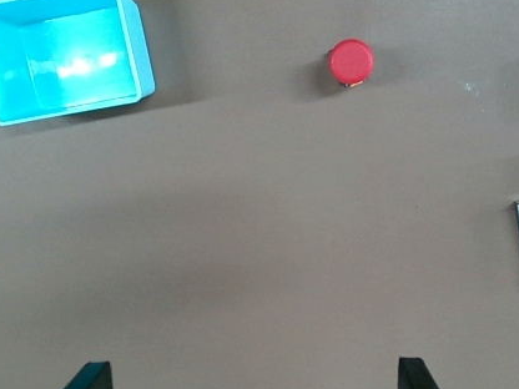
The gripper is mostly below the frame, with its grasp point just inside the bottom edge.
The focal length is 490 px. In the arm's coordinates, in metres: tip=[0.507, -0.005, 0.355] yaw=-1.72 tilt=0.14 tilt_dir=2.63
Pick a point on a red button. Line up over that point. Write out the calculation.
Red button: at (352, 55)
Where the gripper would land: (295, 172)
Offset right in the image ≈ 0.054 m
Offset up in the image ≈ 0.117 m
Image right, in the arm's axes = (cos(yaw), sin(yaw)) = (cos(-1.72), sin(-1.72)) = (-0.149, -0.989)
Image up, in the arm's axes = (-sin(yaw), cos(yaw)) = (0.989, -0.149)
Move = offset right * image right + offset up * image up = 0.054 * (-0.149, -0.989) + 0.117 * (0.989, -0.149) = (0.108, -0.071) m
Goal = tip + move = (0.507, -0.005) + (0.108, -0.071) = (0.615, -0.076) m
Length of the move = sqrt(0.108^2 + (-0.071)^2) = 0.129 m
Lined up to begin with (within 0.02 m)? 0.129 >= 0.02, so no
